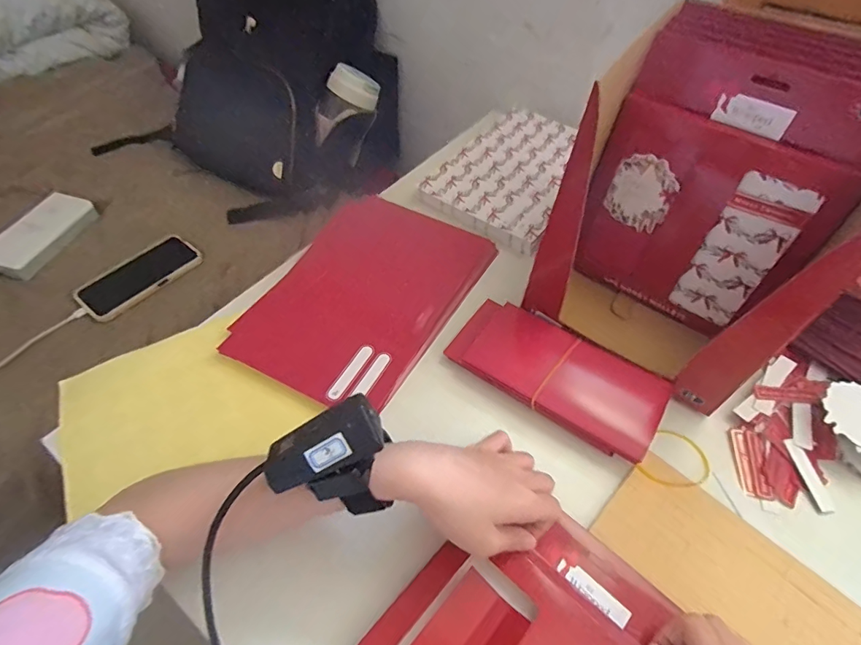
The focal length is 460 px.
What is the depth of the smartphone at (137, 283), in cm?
69.1
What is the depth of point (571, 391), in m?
0.422
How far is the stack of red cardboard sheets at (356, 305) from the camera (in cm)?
50.0
